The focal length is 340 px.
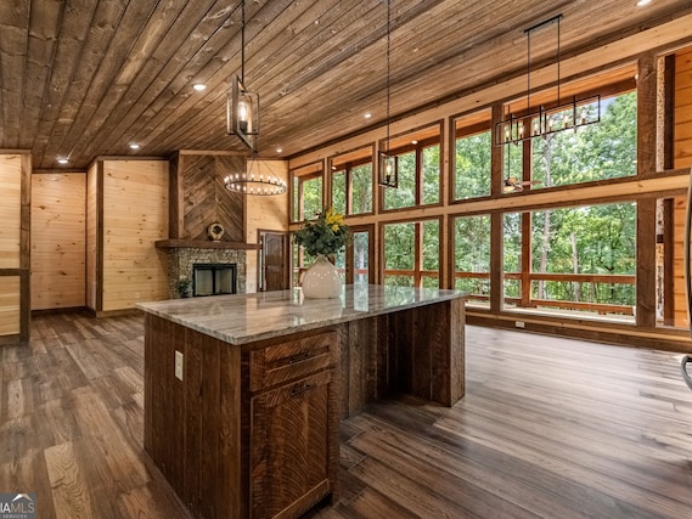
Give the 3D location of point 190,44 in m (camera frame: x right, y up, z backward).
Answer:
(-1.52, 2.11, -3.38)

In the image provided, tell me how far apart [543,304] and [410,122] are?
14.2ft

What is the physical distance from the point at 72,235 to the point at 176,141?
3562mm

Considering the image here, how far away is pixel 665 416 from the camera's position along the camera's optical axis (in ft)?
8.20

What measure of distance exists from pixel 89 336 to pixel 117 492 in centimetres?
444

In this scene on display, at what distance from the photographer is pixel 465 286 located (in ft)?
22.7

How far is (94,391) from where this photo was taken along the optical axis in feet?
9.92

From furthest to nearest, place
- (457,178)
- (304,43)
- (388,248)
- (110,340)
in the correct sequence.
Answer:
1. (388,248)
2. (457,178)
3. (110,340)
4. (304,43)

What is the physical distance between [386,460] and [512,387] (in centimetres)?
167

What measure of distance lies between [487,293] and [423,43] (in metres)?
4.53

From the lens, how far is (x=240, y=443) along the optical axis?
1300mm

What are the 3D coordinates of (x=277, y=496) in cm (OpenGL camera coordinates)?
(-28, -98, -142)

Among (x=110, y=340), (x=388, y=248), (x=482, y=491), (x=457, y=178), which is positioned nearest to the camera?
(x=482, y=491)

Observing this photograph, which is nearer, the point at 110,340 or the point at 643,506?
the point at 643,506

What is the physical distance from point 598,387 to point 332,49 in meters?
4.34

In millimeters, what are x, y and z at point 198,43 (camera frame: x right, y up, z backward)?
(-1436, 2117, -3373)

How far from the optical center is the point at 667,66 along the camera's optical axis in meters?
4.93

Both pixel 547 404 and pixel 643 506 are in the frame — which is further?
pixel 547 404

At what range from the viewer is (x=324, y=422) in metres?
1.62

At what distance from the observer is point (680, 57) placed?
494 centimetres

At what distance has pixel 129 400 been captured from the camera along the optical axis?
9.33ft

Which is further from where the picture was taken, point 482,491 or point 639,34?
point 639,34

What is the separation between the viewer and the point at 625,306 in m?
5.56
